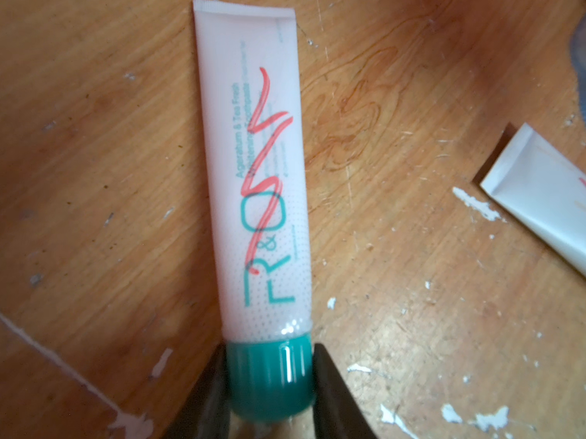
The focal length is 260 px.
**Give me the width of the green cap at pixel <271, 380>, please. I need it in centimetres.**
Around 3 centimetres

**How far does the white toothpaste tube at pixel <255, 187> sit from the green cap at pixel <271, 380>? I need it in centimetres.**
Around 6 centimetres

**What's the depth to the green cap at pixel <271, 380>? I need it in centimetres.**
Around 8 centimetres

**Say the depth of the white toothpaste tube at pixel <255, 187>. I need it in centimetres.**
Around 9 centimetres

